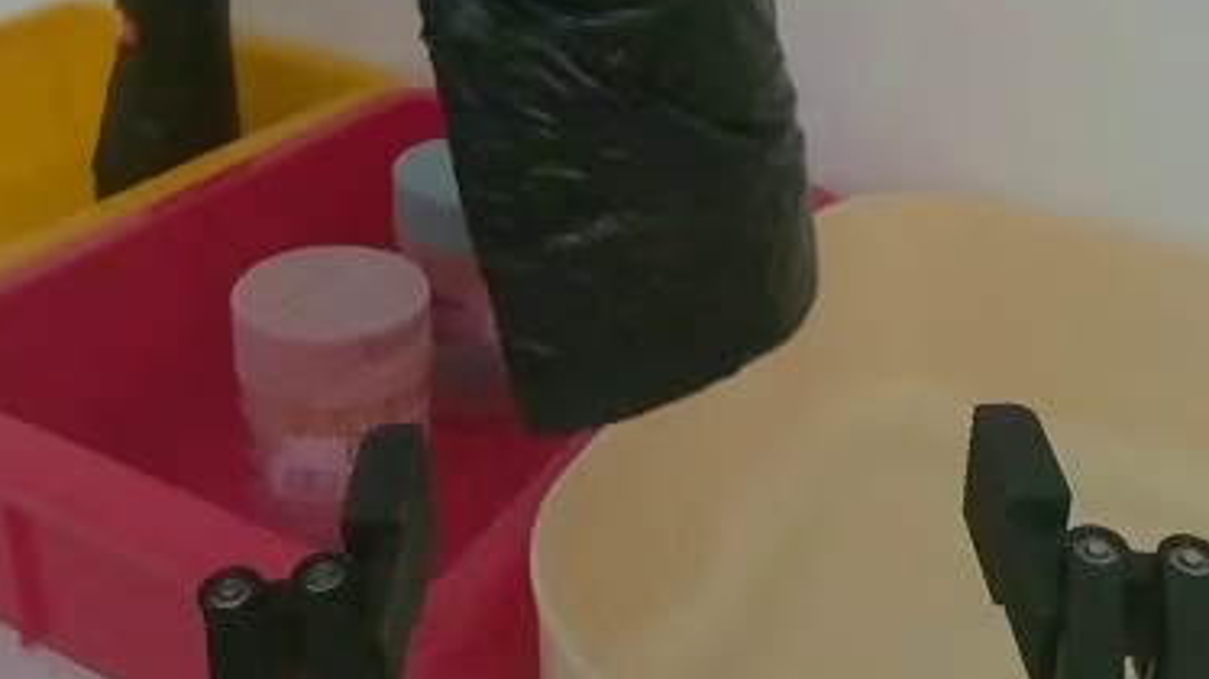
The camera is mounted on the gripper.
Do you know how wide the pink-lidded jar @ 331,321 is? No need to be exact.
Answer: Close to 5 cm.
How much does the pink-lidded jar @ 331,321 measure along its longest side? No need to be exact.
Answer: 7 cm end to end.
